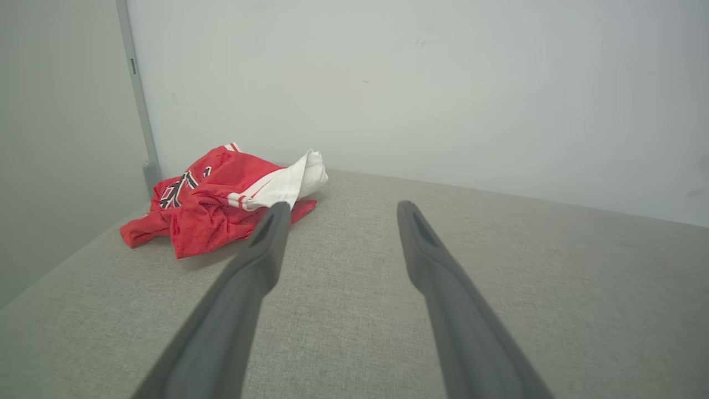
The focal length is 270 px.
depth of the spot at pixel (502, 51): 56.7 cm.
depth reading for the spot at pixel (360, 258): 30.0 cm.
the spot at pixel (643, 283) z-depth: 30.4 cm.
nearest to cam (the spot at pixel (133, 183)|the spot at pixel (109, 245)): The spot at pixel (109, 245).
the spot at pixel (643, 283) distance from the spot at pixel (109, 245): 63.1 cm.
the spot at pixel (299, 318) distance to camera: 23.4 cm.
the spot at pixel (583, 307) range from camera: 26.5 cm.
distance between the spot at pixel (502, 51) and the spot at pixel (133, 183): 97.7 cm.
